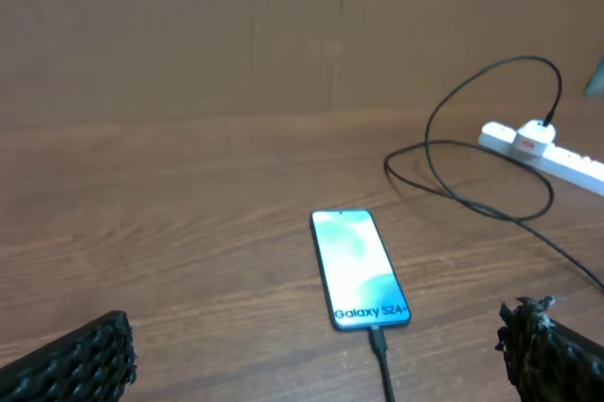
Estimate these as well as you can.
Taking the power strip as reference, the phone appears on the left side in the photo.
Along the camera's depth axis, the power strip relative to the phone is farther.
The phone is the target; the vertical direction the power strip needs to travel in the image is down.
